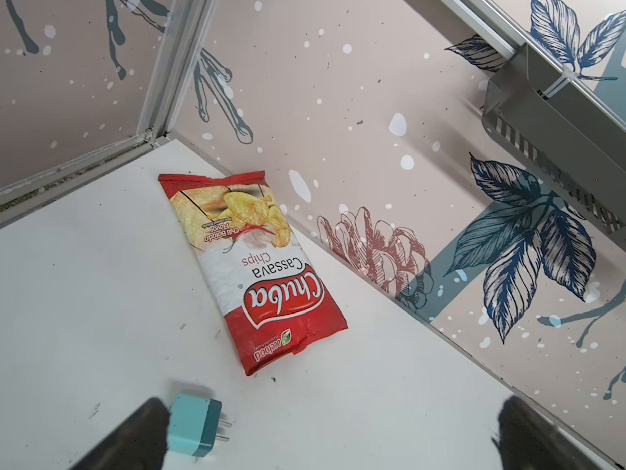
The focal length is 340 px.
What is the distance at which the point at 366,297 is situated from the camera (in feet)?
1.993

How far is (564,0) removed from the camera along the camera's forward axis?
0.402 meters

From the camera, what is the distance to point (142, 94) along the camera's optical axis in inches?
22.28

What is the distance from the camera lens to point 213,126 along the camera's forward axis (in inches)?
24.32

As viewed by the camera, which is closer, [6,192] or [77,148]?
[6,192]

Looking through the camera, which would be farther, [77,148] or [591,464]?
[77,148]

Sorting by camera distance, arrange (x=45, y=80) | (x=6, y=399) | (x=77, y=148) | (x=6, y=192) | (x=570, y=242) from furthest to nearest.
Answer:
1. (x=570, y=242)
2. (x=77, y=148)
3. (x=6, y=192)
4. (x=45, y=80)
5. (x=6, y=399)

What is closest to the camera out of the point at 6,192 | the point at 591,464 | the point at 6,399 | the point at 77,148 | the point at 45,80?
the point at 591,464

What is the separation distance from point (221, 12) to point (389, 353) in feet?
1.870

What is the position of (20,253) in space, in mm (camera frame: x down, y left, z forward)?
(17, 294, 359)

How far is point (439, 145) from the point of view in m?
0.532

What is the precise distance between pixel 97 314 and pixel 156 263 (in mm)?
86

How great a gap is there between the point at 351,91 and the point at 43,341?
47.6 cm

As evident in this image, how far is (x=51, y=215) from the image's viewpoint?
1.312ft

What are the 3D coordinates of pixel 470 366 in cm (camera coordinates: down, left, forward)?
(23.5, -30.6, 64.5)

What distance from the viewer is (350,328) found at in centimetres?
53.9

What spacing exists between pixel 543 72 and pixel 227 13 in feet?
1.498

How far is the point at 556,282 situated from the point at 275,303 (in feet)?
1.671

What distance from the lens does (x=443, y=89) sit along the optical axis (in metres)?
0.491

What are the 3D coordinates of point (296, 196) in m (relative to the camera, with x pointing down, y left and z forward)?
(-0.069, 0.029, 0.644)

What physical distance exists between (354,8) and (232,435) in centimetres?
52.6

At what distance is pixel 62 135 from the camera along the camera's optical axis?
47.1 centimetres

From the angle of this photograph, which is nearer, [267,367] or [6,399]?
[6,399]
